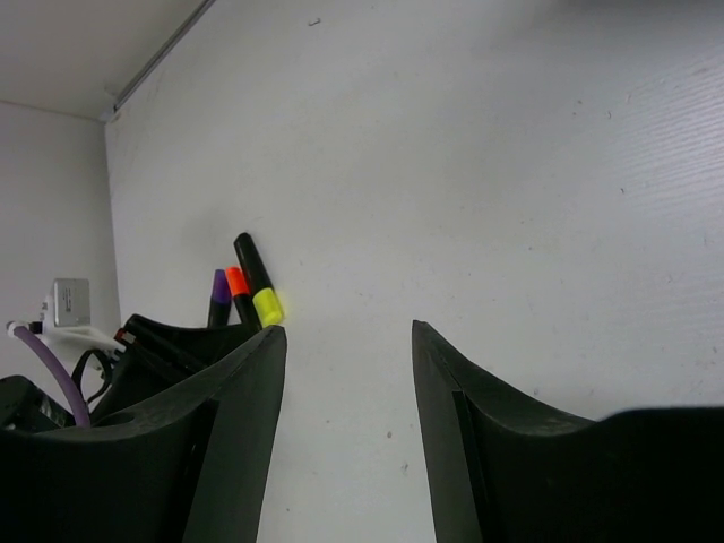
pixel (x=629, y=298) vs pixel (x=439, y=407) farther: pixel (x=629, y=298)
pixel (x=643, y=294) compared to pixel (x=462, y=449), nearer: pixel (x=462, y=449)
measured distance pixel (x=462, y=449) to pixel (x=527, y=252) (m): 0.229
pixel (x=322, y=214) range from camera (m): 0.402
pixel (x=302, y=428) depth estimate (m): 0.425
